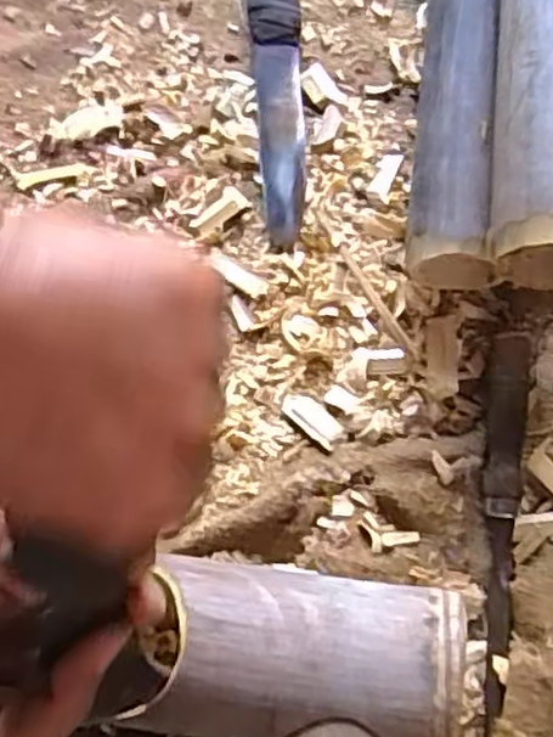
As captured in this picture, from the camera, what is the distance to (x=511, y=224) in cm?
40.7

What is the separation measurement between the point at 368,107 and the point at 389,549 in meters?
0.305

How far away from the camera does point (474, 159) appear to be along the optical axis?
1.583 feet

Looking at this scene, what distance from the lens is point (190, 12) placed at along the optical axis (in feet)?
2.019

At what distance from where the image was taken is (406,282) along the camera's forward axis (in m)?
0.528

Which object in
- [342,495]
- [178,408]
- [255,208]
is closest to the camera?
[178,408]

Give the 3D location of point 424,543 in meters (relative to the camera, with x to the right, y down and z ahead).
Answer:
(0.088, 0.100, 0.489)

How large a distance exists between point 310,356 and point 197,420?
0.301m

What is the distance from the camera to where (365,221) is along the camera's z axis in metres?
0.549

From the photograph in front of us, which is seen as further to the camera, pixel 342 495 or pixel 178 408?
pixel 342 495

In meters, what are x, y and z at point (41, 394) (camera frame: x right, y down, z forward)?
(-0.058, 0.005, 0.222)

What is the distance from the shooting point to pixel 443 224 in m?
0.480

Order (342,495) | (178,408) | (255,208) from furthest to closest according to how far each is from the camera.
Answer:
(255,208) > (342,495) > (178,408)

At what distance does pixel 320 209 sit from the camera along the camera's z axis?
554 mm

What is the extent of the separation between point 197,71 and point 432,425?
30.7 centimetres

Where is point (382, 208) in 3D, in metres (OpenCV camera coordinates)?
(0.072, -0.109, 0.549)

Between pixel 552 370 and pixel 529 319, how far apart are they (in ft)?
0.118

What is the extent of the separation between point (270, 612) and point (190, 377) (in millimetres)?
223

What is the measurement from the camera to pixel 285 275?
21.51 inches

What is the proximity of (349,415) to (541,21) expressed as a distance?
10.22 inches

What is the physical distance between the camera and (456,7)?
52.0 centimetres
